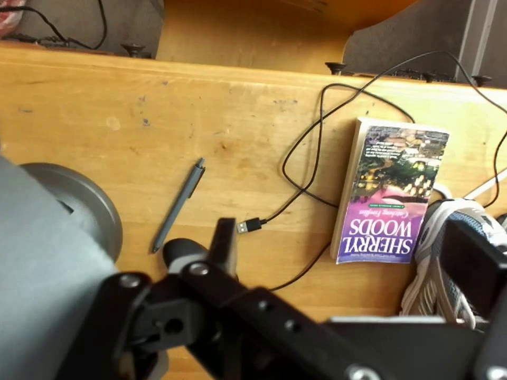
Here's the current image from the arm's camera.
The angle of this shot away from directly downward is 20 degrees.
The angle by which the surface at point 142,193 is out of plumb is 90 degrees.
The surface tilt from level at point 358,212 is 11 degrees.
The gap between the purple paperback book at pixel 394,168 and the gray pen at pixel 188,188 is 16.2 centimetres.
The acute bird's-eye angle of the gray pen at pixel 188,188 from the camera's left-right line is 60 degrees.
